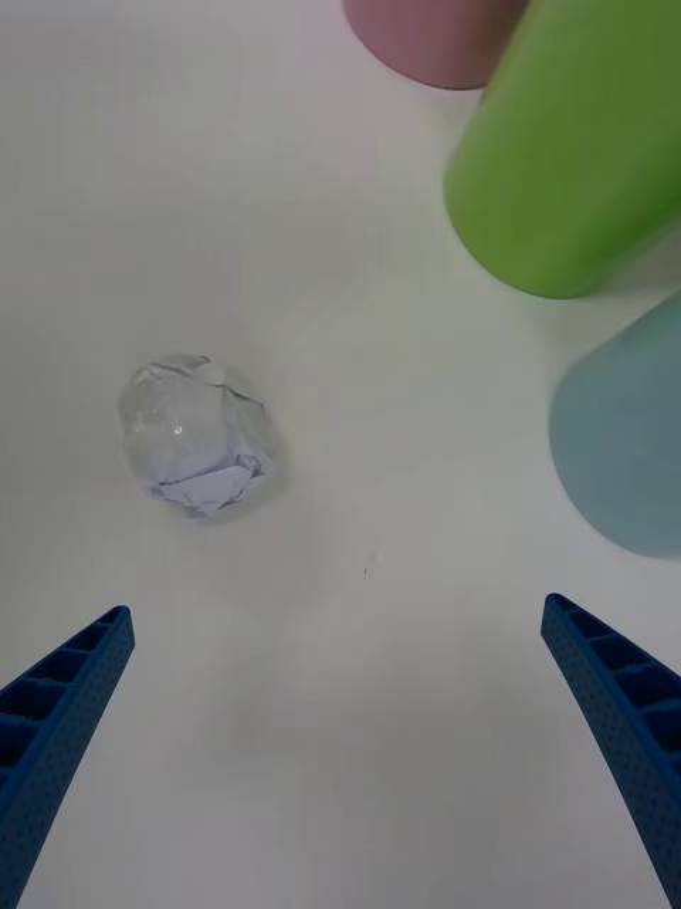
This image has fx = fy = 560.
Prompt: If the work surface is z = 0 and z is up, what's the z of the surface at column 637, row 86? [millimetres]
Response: 144 mm

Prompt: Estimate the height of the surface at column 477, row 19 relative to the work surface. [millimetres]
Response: 49 mm

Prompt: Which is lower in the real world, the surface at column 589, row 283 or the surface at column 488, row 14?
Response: The surface at column 589, row 283

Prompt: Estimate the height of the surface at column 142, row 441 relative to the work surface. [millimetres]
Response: 59 mm

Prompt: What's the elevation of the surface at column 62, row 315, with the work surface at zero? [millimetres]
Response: 0 mm

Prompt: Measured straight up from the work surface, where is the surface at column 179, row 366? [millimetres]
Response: 65 mm

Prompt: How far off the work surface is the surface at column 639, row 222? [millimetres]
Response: 82 mm

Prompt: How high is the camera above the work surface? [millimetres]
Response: 310 mm

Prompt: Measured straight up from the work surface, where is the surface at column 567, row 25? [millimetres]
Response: 137 mm

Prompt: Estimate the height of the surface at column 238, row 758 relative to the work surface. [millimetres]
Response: 0 mm

